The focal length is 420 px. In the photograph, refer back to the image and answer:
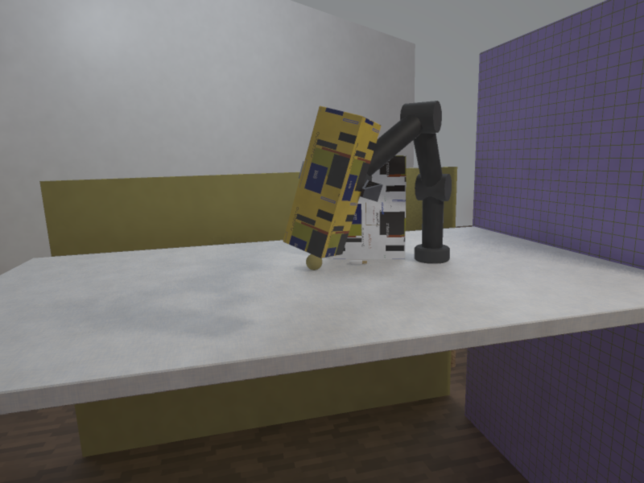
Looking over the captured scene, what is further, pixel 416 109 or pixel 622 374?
pixel 622 374

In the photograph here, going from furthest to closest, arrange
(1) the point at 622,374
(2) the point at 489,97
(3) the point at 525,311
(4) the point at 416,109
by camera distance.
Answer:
(2) the point at 489,97 → (1) the point at 622,374 → (4) the point at 416,109 → (3) the point at 525,311

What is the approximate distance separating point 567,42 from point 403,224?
63.3cm

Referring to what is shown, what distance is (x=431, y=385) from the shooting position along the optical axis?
1.822 meters

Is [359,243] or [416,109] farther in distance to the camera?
[359,243]

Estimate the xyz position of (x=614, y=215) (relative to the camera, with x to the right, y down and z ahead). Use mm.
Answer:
(686, -61, 988)

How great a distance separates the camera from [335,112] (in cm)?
55.0

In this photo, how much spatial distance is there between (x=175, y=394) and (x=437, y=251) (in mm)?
1125

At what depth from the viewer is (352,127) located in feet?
1.769

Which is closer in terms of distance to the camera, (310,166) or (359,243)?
(310,166)

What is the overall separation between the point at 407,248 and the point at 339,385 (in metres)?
0.780

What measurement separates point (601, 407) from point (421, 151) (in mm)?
793

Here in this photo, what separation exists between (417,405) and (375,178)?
115.4 centimetres

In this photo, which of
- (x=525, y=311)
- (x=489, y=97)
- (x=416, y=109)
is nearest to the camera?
(x=525, y=311)

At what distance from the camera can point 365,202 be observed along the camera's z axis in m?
1.067

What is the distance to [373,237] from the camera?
42.61 inches

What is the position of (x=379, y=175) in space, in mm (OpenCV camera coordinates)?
(143, -165, 1050)

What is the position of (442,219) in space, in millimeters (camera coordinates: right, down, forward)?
(295, -54, 1033)

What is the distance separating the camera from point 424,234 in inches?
41.14

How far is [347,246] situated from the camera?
1095mm

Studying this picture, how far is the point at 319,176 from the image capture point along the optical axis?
566 millimetres

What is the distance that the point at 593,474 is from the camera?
110.1 cm

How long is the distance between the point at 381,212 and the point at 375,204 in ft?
0.082
